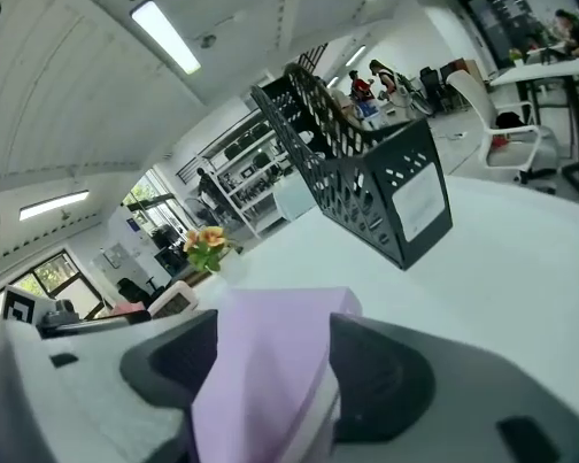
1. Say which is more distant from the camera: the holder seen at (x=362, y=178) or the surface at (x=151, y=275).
The surface at (x=151, y=275).
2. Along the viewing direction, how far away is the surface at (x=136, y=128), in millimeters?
Depth: 1907 millimeters.
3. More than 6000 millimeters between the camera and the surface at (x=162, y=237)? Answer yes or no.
no
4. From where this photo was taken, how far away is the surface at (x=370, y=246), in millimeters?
Looks like 226 millimeters.
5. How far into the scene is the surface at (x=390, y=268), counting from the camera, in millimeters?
The camera is 182 millimeters from the surface at (x=390, y=268).
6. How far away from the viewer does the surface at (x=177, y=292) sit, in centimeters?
Maybe 37.3 centimeters.
